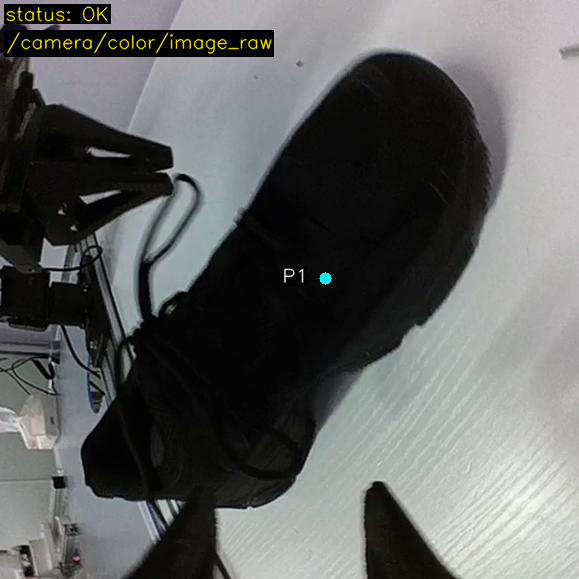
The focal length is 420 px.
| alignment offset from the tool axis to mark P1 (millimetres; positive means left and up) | [-10, 26] |
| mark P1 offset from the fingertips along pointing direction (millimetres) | 72 |
